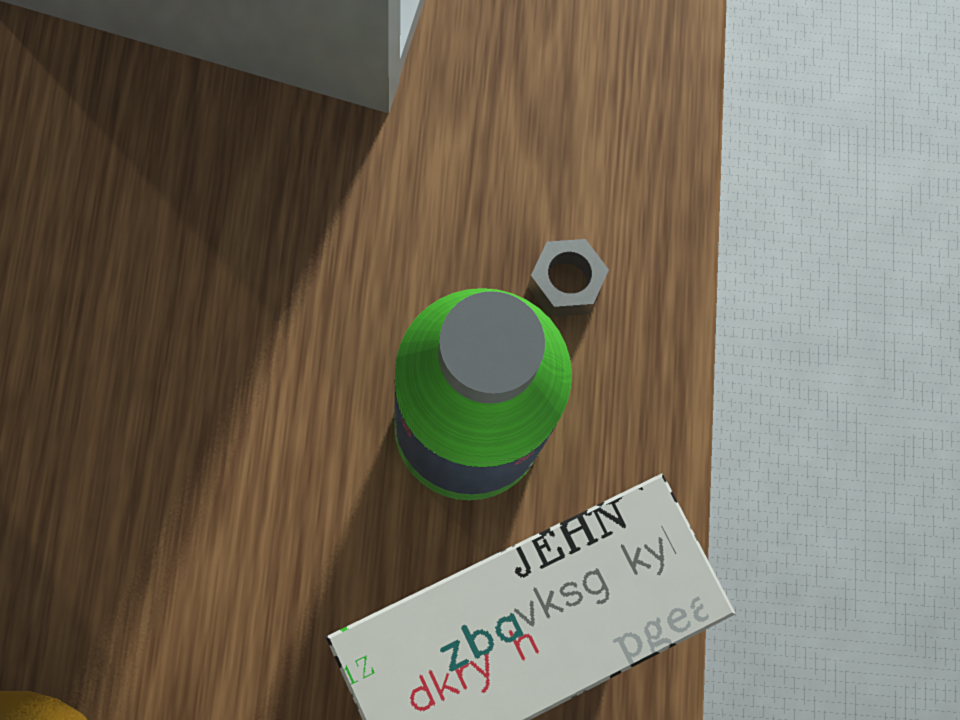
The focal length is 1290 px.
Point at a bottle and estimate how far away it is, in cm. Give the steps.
Pixel: (478, 392)
Edges: (394, 394), (568, 394)
Apparent span = 568 - 394 = 174 px
Physical span ~ 5.3 cm
Distance = focal length * physical span / apparent span = 1290 * 5.3 / 174 = 39.3 cm
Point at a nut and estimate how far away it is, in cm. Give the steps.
Pixel: (575, 257)
Edges: (537, 263), (598, 291)
Apparent span = sqrt((598 - 537)**2 + (291 - 263)**2) = 67 px
Physical span ~ 2.5 cm
Distance = focal length * physical span / apparent span = 1290 * 2.5 / 67 = 48.1 cm
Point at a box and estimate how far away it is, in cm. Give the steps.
Pixel: (538, 617)
Edges: (359, 711), (699, 545)
Apparent span = sqrt((699 - 359)**2 + (711 - 545)**2) = 378 px
Physical span ~ 8.8 cm
Distance = focal length * physical span / apparent span = 1290 * 8.8 / 378 = 30.0 cm
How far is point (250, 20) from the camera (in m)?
0.469
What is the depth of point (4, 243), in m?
0.488
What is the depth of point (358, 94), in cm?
50.3
